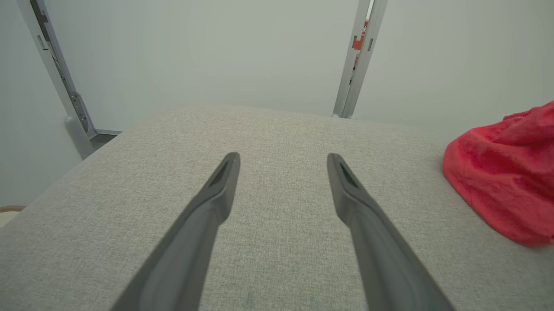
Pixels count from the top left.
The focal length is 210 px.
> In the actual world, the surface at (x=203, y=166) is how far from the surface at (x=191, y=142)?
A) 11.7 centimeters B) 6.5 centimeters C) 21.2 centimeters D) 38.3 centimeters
B
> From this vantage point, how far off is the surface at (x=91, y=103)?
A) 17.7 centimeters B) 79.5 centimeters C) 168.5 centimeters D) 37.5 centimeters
B
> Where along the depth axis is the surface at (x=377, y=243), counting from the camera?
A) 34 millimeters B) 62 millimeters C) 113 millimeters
B
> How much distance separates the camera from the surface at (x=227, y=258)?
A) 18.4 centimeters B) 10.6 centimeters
A
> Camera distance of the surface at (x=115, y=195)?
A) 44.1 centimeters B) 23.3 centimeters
B
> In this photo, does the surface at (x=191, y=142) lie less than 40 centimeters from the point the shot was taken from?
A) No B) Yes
B
